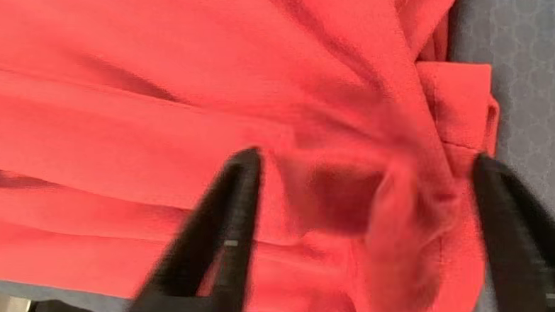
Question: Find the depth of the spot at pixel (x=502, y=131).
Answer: roughly 5.6 inches

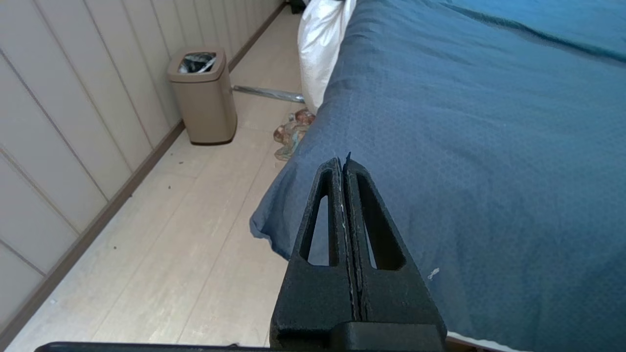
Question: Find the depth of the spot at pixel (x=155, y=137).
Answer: roughly 52.7 inches

